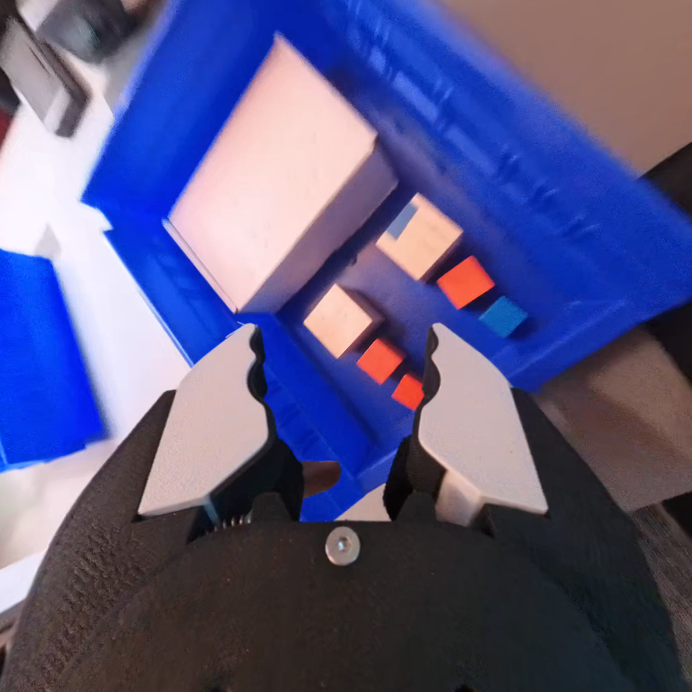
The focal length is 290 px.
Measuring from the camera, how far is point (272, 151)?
0.659 ft

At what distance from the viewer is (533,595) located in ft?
0.14

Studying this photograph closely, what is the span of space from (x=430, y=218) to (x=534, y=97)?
7.6 centimetres

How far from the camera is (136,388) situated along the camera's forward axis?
37.6cm

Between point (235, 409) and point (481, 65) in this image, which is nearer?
point (235, 409)

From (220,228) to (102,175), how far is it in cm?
8.1

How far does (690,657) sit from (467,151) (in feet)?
4.16

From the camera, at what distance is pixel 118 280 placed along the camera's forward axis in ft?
1.19

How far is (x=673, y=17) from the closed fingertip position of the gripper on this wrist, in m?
0.26

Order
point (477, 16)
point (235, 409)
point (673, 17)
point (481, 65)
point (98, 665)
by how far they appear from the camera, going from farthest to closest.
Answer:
point (477, 16) → point (673, 17) → point (481, 65) → point (235, 409) → point (98, 665)

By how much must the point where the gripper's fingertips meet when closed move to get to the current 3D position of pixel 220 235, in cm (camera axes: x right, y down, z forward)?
(-9.6, -7.5, 7.9)

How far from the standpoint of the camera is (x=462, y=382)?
9.0 centimetres

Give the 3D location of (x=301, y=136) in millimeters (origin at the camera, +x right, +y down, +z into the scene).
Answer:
(-29, -139, 192)

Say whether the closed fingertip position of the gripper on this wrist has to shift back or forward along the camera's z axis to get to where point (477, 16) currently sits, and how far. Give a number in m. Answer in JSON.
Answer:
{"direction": "forward", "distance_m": 0.055}

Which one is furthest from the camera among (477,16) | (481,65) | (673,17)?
(477,16)

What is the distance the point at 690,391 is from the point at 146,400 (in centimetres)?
50.8

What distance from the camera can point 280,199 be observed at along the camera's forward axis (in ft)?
0.66

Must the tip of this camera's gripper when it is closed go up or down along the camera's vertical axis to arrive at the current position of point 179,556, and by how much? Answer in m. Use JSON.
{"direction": "down", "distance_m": 0.045}

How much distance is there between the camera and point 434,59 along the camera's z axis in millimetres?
135

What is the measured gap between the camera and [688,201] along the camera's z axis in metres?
0.16

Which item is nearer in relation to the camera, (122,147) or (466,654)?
(466,654)

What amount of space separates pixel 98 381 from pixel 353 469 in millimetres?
403

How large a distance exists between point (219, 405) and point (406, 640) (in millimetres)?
66

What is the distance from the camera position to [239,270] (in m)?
0.22

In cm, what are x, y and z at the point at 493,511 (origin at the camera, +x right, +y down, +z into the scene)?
(3.0, 3.3, 5.8)

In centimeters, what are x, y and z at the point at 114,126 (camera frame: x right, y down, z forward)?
(-14.9, -14.1, 18.6)
